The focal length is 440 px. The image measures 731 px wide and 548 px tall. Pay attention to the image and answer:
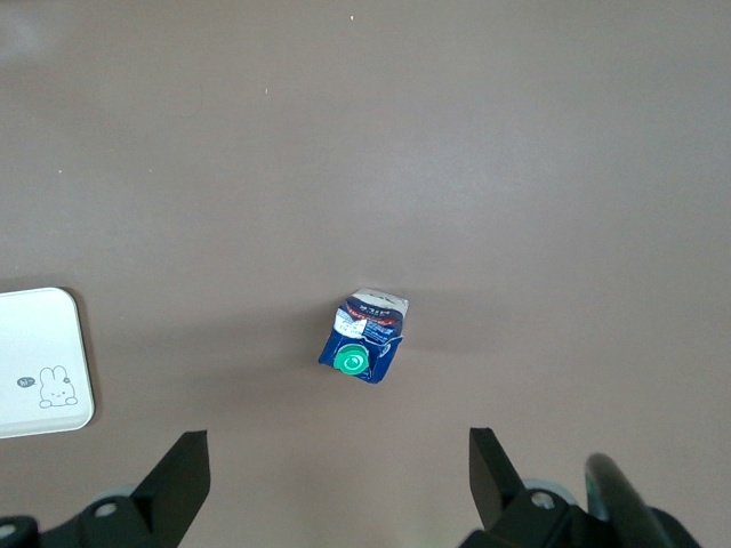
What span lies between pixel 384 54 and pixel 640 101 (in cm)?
35.9

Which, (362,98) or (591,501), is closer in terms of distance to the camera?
(591,501)

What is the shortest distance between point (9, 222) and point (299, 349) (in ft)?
1.546

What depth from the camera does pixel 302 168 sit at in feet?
2.066

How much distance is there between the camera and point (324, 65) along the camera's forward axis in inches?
24.15

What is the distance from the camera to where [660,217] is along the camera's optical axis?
24.43 inches

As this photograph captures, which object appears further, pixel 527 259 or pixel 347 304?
pixel 527 259

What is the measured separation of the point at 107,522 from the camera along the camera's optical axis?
3.89 inches

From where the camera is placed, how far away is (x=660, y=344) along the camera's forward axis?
640 mm

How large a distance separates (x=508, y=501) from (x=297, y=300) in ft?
1.823

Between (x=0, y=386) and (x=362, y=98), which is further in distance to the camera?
(x=0, y=386)

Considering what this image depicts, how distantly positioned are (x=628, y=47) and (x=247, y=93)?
0.529m

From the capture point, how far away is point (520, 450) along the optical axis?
2.179 ft

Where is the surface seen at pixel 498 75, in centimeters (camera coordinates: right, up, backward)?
(18.0, 27.6, -60.7)

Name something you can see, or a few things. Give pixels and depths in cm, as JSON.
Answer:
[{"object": "milk", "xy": [366, 344], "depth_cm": 47.0}]

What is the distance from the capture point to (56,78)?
24.70 inches

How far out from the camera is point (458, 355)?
2.138 feet

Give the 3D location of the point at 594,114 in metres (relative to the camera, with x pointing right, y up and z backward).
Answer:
(0.314, 0.224, -0.608)
